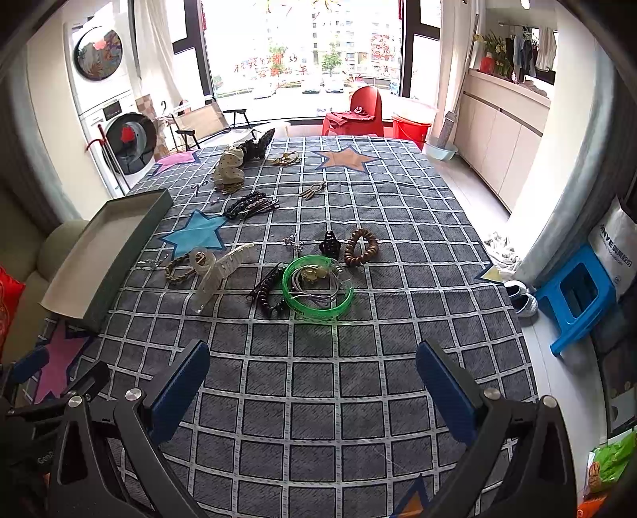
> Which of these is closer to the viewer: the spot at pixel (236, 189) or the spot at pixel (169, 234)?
From the camera's viewpoint, the closer of the spot at pixel (236, 189) and the spot at pixel (169, 234) is the spot at pixel (169, 234).
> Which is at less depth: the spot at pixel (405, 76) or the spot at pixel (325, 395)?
Measured from the camera, the closer of the spot at pixel (405, 76) and the spot at pixel (325, 395) is the spot at pixel (325, 395).
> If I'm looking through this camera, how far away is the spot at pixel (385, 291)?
Relative to the camera, the spot at pixel (385, 291) sits at a depth of 267 millimeters.
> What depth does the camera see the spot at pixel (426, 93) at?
The camera depth at the spot at pixel (426, 93) is 1534 millimeters.
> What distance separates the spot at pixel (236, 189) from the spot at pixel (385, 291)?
The segment joining the spot at pixel (236, 189) and the spot at pixel (385, 291) has a length of 324 millimeters.
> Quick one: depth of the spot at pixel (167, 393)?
Seen from the camera, the spot at pixel (167, 393) lies at a depth of 69 millimeters.
